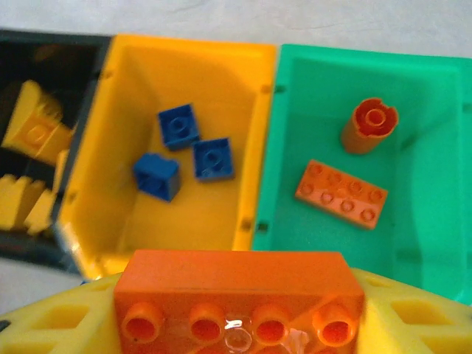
Which way across the photo must the green bin at (428, 221) be dragged so that it reaches the yellow bin at (184, 51)? Answer right or left. Answer: left
The green bin at (428, 221) stays where it is. Does the yellow bin at (184, 51) need to move up or down in the image to get there? Answer: down
Imagine someone sliding the green bin at (428, 221) over to the flat orange brick at (343, 193). Right or left, in the image? Answer: left
Toward the yellow bin at (184, 51), does the flat orange brick at (343, 193) need to move up or down in the image? Answer: up
width of the flat orange brick at (343, 193) more than 5 cm? Return a boolean. Answer: False
